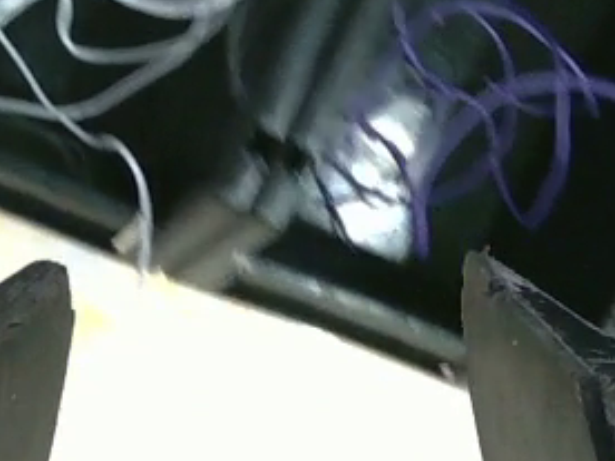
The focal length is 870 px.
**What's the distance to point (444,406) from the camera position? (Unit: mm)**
345 mm

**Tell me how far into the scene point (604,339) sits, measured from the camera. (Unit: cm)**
10.9 cm

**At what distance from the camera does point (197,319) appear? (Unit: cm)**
30.6 cm

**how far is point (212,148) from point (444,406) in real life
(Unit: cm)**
16.9 cm

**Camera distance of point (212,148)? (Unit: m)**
0.224 m

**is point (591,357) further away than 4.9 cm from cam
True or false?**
true

